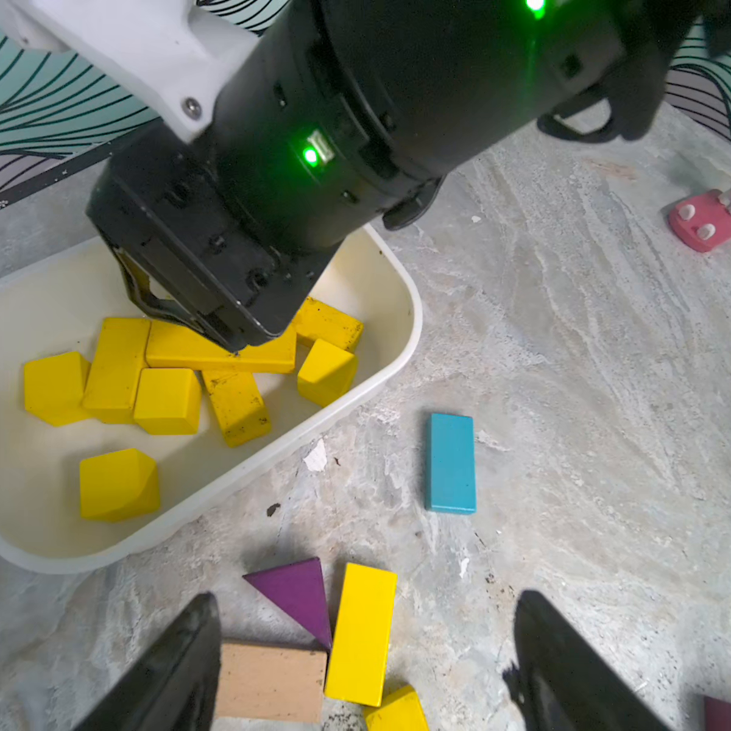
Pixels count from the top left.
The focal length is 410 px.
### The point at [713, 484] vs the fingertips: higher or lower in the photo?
Higher.

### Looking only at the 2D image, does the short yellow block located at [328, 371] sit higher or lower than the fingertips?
Higher.

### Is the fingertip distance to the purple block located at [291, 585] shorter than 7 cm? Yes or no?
No.

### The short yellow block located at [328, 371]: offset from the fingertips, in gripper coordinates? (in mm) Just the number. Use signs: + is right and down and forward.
(-25, 30, 172)

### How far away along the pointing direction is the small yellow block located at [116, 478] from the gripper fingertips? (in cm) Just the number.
11.4

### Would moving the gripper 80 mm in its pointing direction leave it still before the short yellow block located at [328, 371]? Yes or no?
Yes.

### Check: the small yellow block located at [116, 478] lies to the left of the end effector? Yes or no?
Yes.

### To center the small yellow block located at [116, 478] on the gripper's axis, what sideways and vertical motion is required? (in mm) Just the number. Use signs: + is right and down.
(-137, 61)

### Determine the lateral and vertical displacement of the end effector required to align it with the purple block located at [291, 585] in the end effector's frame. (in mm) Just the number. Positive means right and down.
(-40, 102)

